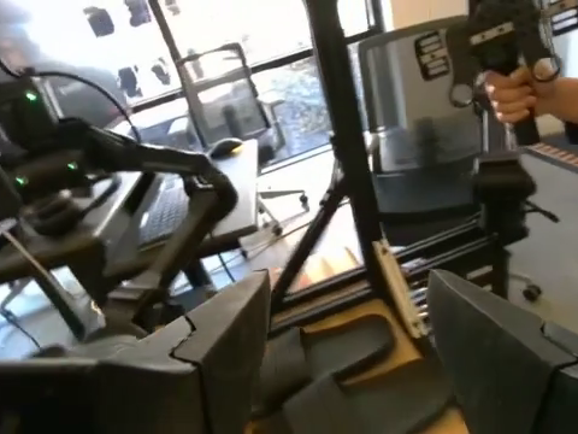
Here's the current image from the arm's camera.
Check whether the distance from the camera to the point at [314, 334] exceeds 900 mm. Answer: no
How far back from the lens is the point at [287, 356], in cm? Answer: 52.4 cm
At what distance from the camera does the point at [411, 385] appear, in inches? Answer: 18.7 in
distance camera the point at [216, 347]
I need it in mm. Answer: 68 mm
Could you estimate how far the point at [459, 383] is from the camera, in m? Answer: 0.085 m
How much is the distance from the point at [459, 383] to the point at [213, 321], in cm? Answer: 5.7 cm
